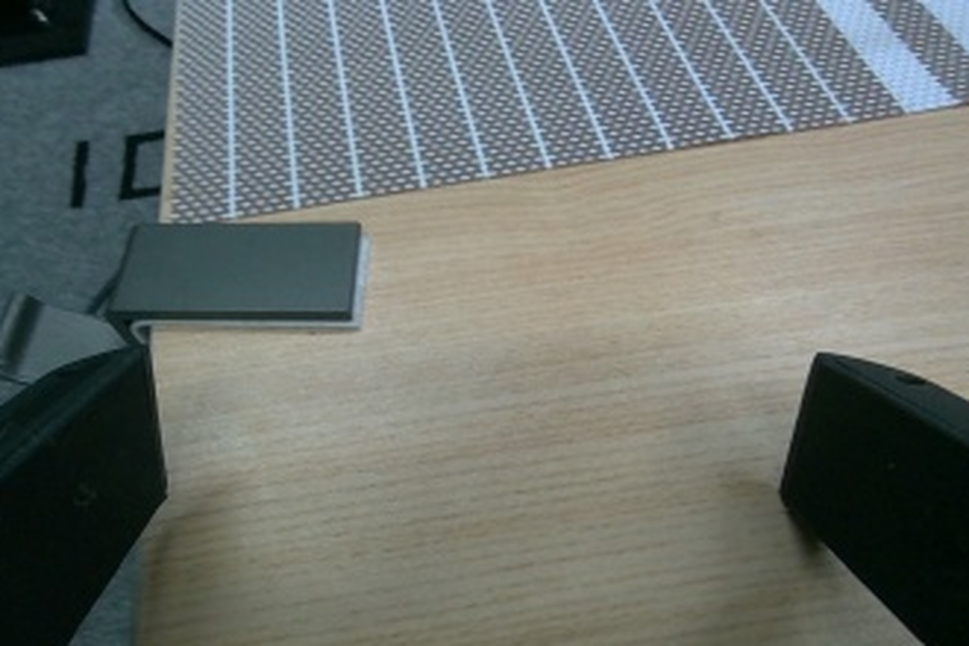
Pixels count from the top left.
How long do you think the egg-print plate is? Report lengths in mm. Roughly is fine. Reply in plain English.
No egg-print plate in view, so I can't say.

